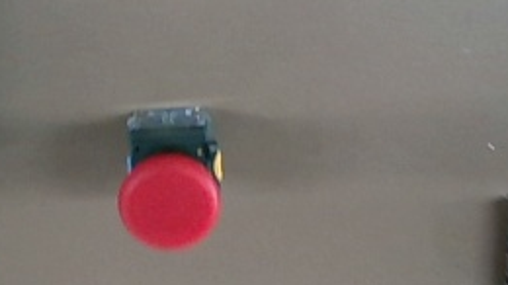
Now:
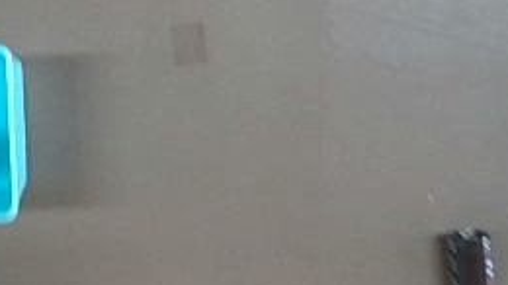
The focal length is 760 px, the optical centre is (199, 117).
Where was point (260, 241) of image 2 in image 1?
[227, 201]
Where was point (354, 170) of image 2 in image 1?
[378, 102]
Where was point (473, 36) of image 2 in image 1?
out of view
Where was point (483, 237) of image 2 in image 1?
out of view
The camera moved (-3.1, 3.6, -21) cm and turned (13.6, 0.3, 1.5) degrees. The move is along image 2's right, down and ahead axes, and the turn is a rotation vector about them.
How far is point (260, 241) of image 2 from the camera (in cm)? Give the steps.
In image 1: (227, 201)
Lens distortion: small
With the camera's turn undone = (227, 201) rotated by (-13.6, -0.3, -1.5) degrees = (229, 391)
Shift in y = 391 − 241 = 150 px
Pixels from centre = 391 − 117 = 274 px
Depth = (focal length × move down − pixels from centre × move ahead) ÷ shift = (760 × 3.6 − 274 × (-21)) ÷ 150 = (2736 − (-5754)) ÷ 150 = 8490 ÷ 150 = 56.6 cm
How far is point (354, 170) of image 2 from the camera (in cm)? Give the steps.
In image 1: (378, 102)
Lens distortion: small
With the camera's turn undone = (378, 102) rotated by (-13.6, -0.3, -1.5) degrees = (380, 280)
Shift in y = 280 − 170 = 110 px
Pixels from centre = 280 − 117 = 163 px
Depth = (focal length × move down − pixels from centre × move ahead) ÷ shift = (760 × 3.6 − 163 × (-21)) ÷ 110 = (2736 − (-3423)) ÷ 110 = 6159 ÷ 110 = 56.0 cm
